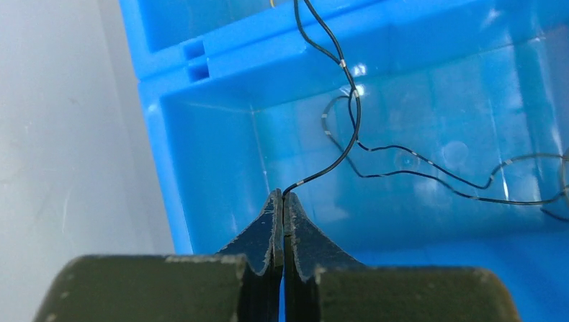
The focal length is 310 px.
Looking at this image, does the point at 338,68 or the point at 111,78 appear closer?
the point at 338,68

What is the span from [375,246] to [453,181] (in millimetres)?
74

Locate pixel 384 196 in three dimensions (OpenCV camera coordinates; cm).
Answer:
(7.5, 2.6, 23.3)

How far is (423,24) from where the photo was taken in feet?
0.416

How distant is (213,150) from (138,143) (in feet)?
0.301

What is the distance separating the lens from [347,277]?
3.3 cm

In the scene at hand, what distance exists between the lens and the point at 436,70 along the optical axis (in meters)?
0.212

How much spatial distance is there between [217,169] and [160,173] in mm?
40

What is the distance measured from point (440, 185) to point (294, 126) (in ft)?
0.382

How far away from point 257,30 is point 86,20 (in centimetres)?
16.7

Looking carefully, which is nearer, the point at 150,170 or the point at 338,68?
the point at 338,68

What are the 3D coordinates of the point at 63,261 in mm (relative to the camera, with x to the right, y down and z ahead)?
(-128, 58, 178)

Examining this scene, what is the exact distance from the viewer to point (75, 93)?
0.680ft

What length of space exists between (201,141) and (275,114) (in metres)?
0.084

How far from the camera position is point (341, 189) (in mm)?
242

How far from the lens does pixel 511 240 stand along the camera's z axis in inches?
8.02

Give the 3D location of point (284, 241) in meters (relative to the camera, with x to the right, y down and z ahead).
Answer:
(0.000, 0.023, 0.090)

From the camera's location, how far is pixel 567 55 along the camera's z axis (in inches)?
7.12

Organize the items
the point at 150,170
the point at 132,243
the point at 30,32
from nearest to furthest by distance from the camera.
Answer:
the point at 30,32 → the point at 132,243 → the point at 150,170

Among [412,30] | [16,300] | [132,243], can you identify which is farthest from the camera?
[132,243]

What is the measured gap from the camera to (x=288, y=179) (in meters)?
0.254

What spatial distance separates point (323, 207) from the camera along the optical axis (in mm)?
247

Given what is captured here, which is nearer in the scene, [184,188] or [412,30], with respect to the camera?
[412,30]
